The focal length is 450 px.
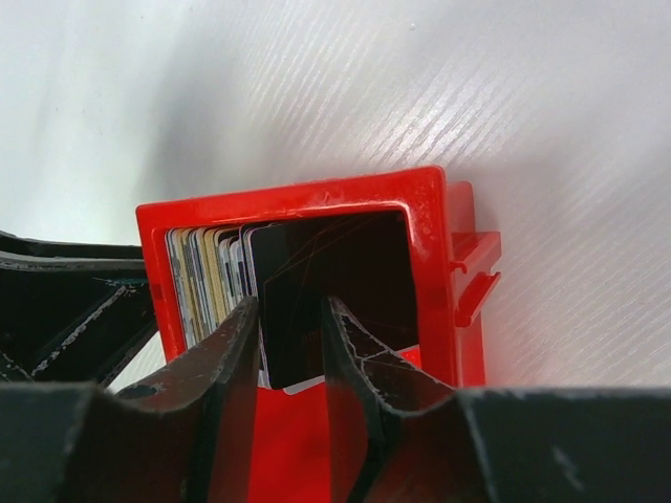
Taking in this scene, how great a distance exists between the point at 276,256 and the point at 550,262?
0.349 feet

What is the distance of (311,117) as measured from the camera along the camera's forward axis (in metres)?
0.213

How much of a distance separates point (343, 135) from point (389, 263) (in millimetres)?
83

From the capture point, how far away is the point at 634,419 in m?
0.034

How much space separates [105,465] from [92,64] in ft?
1.022

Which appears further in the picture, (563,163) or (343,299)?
(563,163)

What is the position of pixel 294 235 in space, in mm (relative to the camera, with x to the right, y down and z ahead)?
(-13, -5, 144)

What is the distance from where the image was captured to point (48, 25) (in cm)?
29.0

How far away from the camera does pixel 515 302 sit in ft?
0.618

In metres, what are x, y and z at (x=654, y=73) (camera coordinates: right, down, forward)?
(0.101, -0.056, 0.153)

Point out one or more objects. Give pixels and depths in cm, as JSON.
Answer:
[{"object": "dark card", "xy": [302, 262], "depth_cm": 14.5}]

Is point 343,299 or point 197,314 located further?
point 197,314

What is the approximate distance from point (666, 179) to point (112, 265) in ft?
0.669

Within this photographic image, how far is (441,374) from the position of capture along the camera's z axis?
0.421 feet

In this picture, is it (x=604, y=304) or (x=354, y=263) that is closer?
(x=354, y=263)

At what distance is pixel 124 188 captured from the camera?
0.948ft

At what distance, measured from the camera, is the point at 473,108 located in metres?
0.180

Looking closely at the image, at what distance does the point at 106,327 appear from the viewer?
7.03 inches
